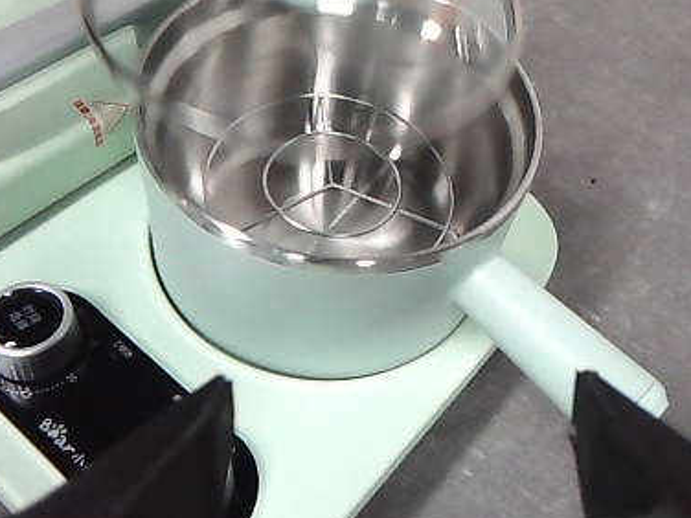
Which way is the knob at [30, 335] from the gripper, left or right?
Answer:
For the knob at [30, 335], it's left.
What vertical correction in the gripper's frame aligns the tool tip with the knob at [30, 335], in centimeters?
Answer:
It's 8.5 cm down in the gripper's frame.
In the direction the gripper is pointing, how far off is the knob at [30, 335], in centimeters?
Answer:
About 16.6 cm along the axis.
